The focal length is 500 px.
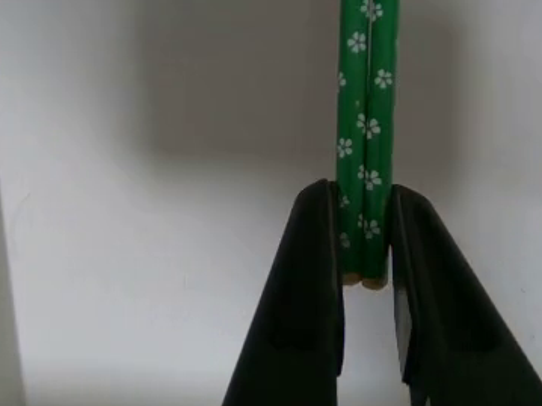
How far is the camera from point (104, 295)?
188 mm

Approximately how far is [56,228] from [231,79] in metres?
0.083

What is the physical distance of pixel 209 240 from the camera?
0.179 meters

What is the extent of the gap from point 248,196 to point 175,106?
0.038m

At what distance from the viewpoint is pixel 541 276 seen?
0.538 ft

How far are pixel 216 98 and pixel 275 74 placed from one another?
0.83 inches

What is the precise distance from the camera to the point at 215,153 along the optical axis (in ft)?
0.557

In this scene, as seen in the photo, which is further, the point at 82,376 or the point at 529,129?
the point at 82,376

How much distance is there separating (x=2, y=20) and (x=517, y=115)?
0.162 meters

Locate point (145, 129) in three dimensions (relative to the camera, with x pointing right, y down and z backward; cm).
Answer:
(-4.0, -2.4, -16.9)

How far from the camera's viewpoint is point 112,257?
0.603 feet

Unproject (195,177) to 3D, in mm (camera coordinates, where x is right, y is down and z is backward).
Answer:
(-25, -9, -173)

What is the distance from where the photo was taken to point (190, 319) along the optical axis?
0.188 metres

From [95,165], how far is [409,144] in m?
0.105

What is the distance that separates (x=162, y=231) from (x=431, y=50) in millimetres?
109

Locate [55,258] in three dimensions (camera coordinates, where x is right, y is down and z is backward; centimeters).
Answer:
(-7.7, 2.0, -18.7)

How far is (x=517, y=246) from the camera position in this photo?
162 millimetres

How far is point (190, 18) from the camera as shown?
6.14 inches

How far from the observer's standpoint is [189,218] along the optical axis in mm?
178
